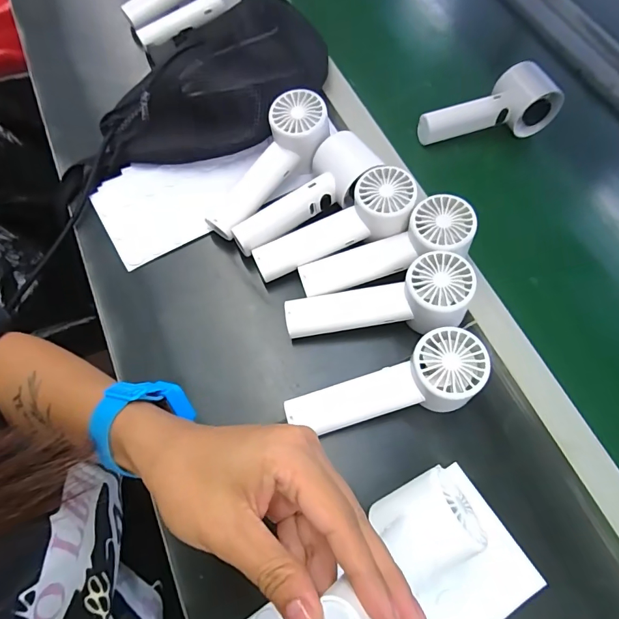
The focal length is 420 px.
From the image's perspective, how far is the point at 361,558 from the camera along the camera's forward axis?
163 millimetres

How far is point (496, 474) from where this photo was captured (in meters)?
0.322

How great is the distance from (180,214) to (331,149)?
15.9cm

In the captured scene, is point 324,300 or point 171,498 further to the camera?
point 324,300

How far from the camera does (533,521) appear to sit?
0.990 ft

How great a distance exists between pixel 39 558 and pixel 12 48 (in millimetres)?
1308

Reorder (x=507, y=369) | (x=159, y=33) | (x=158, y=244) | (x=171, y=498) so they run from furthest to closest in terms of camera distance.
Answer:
(x=159, y=33), (x=158, y=244), (x=507, y=369), (x=171, y=498)

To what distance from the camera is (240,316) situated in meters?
0.381

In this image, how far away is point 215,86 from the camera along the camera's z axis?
438 mm

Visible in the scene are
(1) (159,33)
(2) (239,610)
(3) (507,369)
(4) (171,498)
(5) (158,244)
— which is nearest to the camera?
(4) (171,498)

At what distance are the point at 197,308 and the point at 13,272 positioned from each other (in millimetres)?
308

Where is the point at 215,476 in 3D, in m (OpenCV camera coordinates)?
(-0.040, 0.072, 0.180)

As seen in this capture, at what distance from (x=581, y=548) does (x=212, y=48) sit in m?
0.570

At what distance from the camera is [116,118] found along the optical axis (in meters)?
0.447

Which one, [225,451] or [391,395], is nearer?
[225,451]

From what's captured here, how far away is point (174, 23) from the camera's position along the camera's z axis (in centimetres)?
51.5

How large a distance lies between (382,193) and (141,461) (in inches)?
10.92

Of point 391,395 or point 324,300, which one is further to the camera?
point 324,300

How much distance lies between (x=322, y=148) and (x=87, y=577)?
1.207 feet

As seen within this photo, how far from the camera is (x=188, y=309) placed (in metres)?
0.381

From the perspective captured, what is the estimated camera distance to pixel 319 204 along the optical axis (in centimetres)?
39.8

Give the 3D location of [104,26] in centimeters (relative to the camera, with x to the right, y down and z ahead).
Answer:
(-27.5, -38.1, 58.6)

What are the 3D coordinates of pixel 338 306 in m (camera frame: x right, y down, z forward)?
(0.025, -0.002, 0.359)
